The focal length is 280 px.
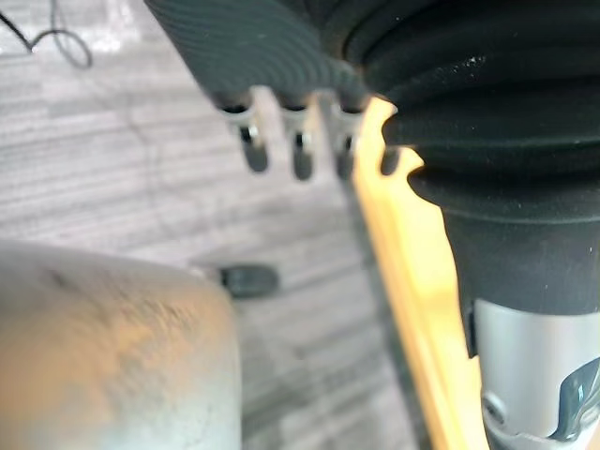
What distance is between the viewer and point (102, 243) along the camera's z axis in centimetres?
48.5

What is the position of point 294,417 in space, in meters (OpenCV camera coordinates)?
(-0.025, 0.337, 0.516)

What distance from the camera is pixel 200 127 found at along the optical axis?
56.9cm

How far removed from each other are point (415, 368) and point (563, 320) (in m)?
0.45

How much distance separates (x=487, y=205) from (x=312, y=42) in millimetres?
62

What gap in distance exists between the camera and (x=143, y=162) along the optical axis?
528 mm

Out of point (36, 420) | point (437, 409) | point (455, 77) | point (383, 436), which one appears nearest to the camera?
point (455, 77)

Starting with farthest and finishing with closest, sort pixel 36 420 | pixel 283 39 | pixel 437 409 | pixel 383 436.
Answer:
pixel 383 436
pixel 437 409
pixel 36 420
pixel 283 39

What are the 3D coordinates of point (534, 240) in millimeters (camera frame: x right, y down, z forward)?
(47, 2, 59)

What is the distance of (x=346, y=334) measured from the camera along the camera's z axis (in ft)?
1.87

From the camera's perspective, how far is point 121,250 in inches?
19.34

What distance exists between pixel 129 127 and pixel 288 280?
41.6 cm

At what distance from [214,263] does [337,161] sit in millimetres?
413

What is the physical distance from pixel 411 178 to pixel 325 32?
0.04 metres

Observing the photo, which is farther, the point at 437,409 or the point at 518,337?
the point at 437,409

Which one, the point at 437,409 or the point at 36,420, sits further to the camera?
the point at 437,409

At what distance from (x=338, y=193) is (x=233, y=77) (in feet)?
1.76

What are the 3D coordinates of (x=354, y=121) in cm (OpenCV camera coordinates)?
(2.2, -5.4, 13.6)

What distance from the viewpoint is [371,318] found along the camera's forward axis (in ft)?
1.93

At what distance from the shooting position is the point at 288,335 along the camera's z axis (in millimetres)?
538

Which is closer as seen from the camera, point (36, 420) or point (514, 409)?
point (514, 409)

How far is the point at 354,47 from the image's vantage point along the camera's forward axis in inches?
2.68

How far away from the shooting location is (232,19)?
0.07 meters
